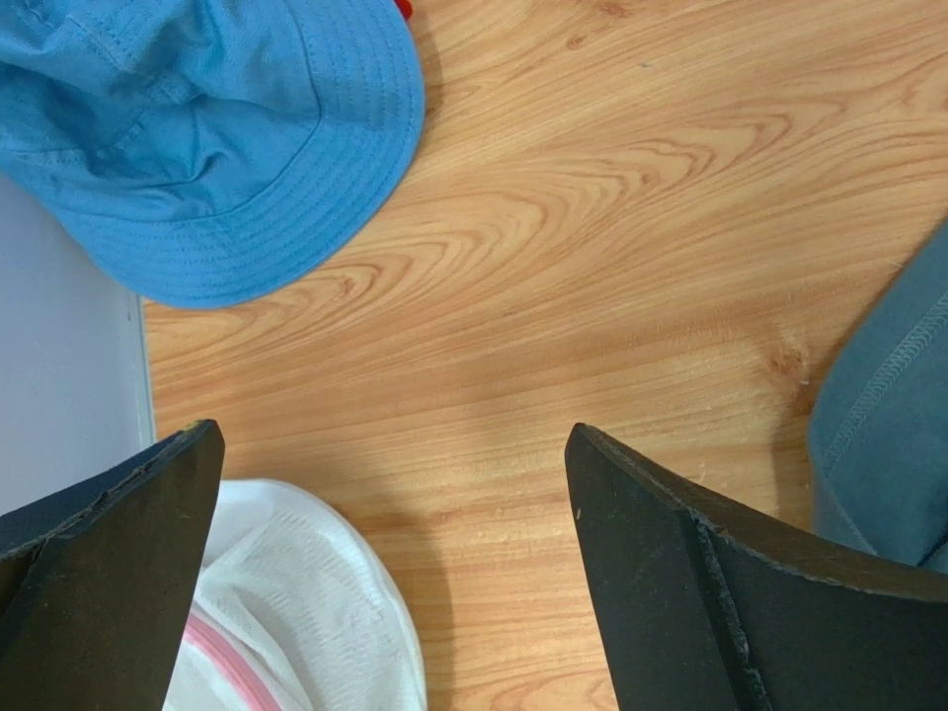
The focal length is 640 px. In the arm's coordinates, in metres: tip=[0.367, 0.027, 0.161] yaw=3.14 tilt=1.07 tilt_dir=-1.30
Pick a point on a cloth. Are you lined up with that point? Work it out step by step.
Cloth: at (916, 408)
Where the gripper would land if lowered straight down: (542, 445)
Error right in the image ≈ 0.135 m
Error up in the image ≈ 0.014 m
Image right, in the arm's axes = (cos(yaw), sin(yaw)) = (cos(3.14), sin(3.14)) = (-1.000, 0.002)
Image up, in the arm's axes = (-sin(yaw), cos(yaw)) = (-0.002, -1.000)
Move = error right * image right + error up * image up = 0.135 * (-1.000, 0.002) + 0.014 * (-0.002, -1.000) = (-0.135, -0.014) m
Target = tip + move = (0.367, 0.027) + (-0.135, -0.014) = (0.232, 0.013) m
Length of the move = sqrt((-0.135)^2 + (-0.014)^2) = 0.136 m
Lined up (within 0.02 m)? 0.136 >= 0.02, so no
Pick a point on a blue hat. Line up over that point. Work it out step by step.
Blue hat: at (201, 124)
Where the gripper would land if lowered straight down: (542, 445)
Error right in the image ≈ -0.160 m
Error up in the image ≈ 0.162 m
Image right, in the arm's axes = (cos(yaw), sin(yaw)) = (cos(3.14), sin(3.14)) = (-1.000, 0.002)
Image up, in the arm's axes = (-sin(yaw), cos(yaw)) = (-0.002, -1.000)
Move = error right * image right + error up * image up = -0.160 * (-1.000, 0.002) + 0.162 * (-0.002, -1.000) = (0.160, -0.162) m
Target = tip + move = (0.367, 0.027) + (0.160, -0.162) = (0.527, -0.135) m
Length of the move = sqrt(0.160^2 + (-0.162)^2) = 0.228 m
Lined up before moving (within 0.02 m)? 0.228 >= 0.02, so no
